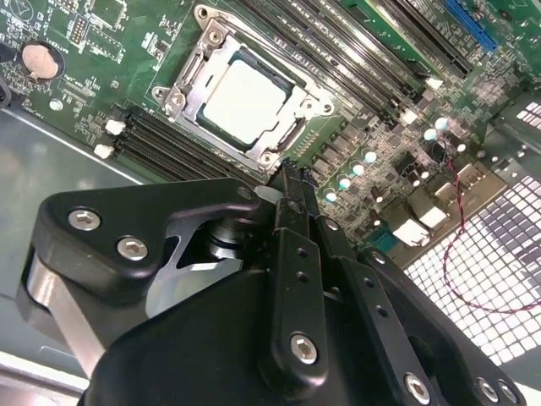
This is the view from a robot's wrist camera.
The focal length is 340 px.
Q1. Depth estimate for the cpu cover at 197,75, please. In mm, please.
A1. 202

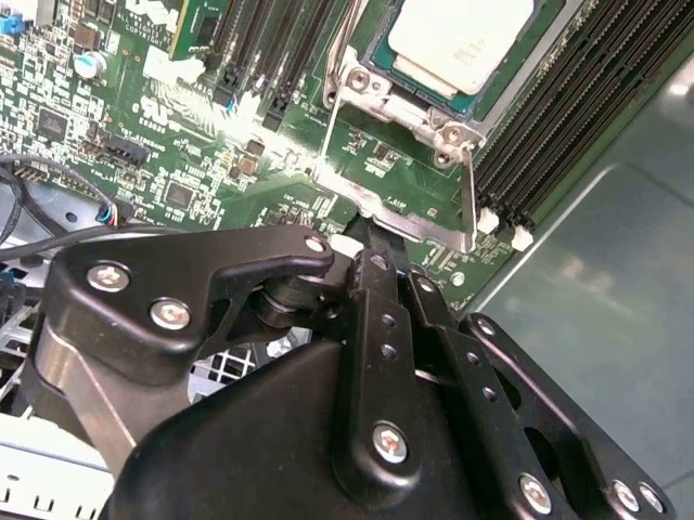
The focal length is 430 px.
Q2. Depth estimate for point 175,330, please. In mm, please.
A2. 67

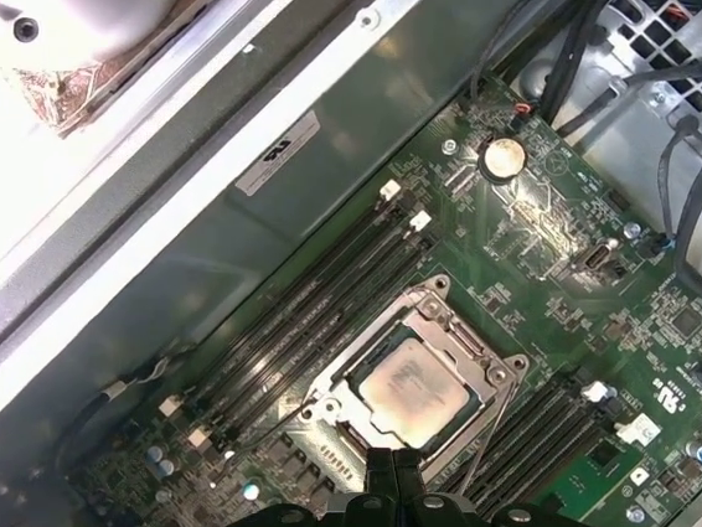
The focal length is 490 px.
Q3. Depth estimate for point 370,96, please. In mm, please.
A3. 163

